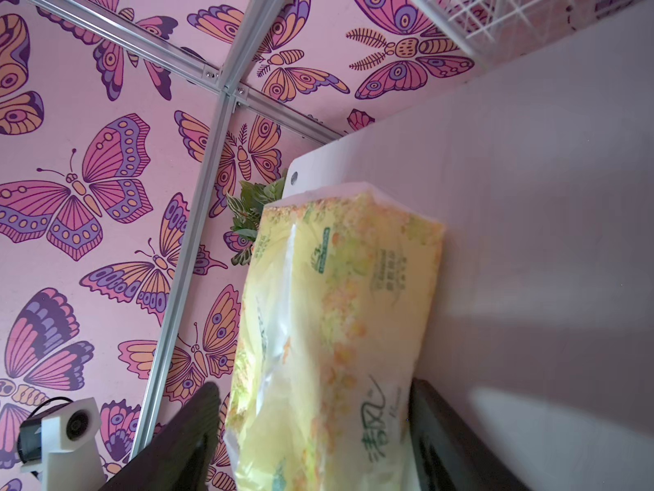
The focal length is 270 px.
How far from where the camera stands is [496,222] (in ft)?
0.316

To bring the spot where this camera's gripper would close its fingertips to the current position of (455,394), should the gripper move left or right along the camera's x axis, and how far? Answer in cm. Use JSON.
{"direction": "right", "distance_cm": 4.8}

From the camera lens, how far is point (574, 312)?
76 millimetres

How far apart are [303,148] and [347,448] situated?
2.142 ft

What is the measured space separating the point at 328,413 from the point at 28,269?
2.019ft

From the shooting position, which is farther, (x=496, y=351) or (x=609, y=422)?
(x=496, y=351)

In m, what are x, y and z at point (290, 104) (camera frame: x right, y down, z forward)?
(-0.083, -0.292, 0.601)

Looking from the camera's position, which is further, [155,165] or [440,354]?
[155,165]

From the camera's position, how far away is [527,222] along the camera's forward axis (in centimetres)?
8.9

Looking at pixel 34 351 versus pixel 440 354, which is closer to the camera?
pixel 440 354

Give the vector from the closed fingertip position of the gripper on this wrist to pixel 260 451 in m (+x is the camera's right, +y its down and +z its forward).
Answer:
(-0.022, 0.026, 0.012)

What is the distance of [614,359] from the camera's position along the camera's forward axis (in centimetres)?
6.9

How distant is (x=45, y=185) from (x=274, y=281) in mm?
559

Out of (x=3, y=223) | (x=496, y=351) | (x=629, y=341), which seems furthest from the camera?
(x=3, y=223)

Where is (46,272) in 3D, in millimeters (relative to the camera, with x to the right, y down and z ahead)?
(-485, 43, 452)

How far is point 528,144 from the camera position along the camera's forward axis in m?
0.093

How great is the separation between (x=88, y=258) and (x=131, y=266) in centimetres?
6.7

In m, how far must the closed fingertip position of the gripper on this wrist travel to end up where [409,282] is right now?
0.050

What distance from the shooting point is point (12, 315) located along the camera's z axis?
435mm

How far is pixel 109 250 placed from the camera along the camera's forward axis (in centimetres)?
49.2

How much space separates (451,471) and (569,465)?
29 mm

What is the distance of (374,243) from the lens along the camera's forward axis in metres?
0.094

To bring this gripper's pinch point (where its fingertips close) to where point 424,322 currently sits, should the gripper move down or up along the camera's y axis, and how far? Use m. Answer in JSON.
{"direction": "up", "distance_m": 0.023}

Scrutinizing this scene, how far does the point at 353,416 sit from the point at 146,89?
24.64 inches

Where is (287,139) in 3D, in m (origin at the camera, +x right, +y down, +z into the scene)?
(-0.097, -0.236, 0.649)

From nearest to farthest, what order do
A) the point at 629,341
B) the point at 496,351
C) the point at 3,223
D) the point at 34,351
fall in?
the point at 629,341 < the point at 496,351 < the point at 3,223 < the point at 34,351

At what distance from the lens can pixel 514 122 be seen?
0.098 m
